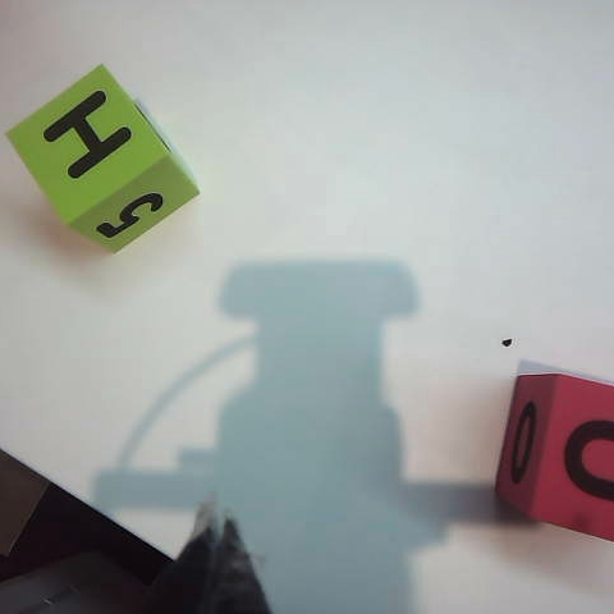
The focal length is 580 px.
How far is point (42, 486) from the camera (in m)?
1.048
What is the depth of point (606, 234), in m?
0.253
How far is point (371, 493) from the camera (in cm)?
25.1
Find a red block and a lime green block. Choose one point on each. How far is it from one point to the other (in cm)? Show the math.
Red block: pixel (587, 454), depth ≈ 19.7 cm
Lime green block: pixel (99, 160), depth ≈ 23.7 cm
Difference in the image plane ≈ 20.8 cm
Depth difference = 23.7 - 19.7 = 4.0 cm
Distance = √(difference in the image plane² + depth difference²) = √(20.8² + 4.0²) = 21.2 cm
